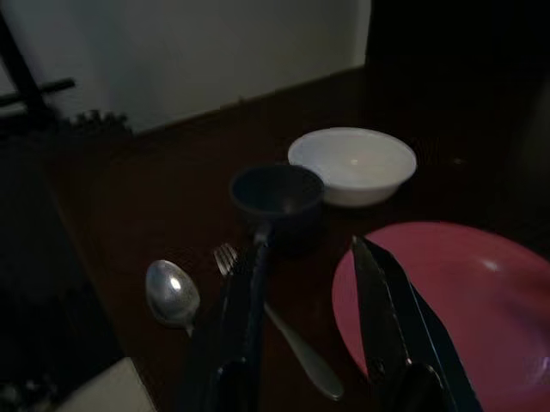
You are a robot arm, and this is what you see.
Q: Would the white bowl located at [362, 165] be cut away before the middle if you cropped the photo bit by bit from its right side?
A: yes
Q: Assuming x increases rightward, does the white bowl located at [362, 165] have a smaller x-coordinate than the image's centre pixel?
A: no
